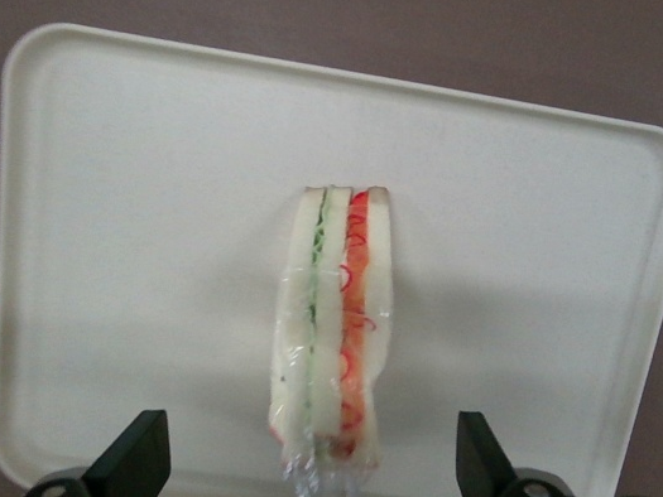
Operator: is the point at (182, 11) nearer to camera compared to the sandwich at (331, 332)
Robot: No.
Operator: Estimate depth: the point at (392, 239). Give it in cm. A rough figure will do. Tell me briefly.
Robot: Estimated at 28 cm.
Operator: Work out which of the point at (580, 163) and the point at (341, 337) is closer to the camera. Tell me briefly.
Robot: The point at (341, 337) is closer.
Operator: Using depth, how far is the point at (341, 337) from the point at (580, 163)? Give it in cm. A rough figure will do. Tell me briefly.
Robot: That's roughly 17 cm.
Operator: Between the sandwich at (331, 332) and the point at (265, 293), what's the distance? Give it in cm. A rough figure will do. Tell me briefly.
Robot: Looks like 8 cm.
Operator: What's the camera's distance to the point at (265, 293)? Give it in cm. A rough figure will do. Tell me briefly.
Robot: I'd estimate 29 cm.
Operator: Estimate depth: the point at (147, 46). Give it in cm. A rough figure will do. Tell me briefly.
Robot: I'd say 27 cm.
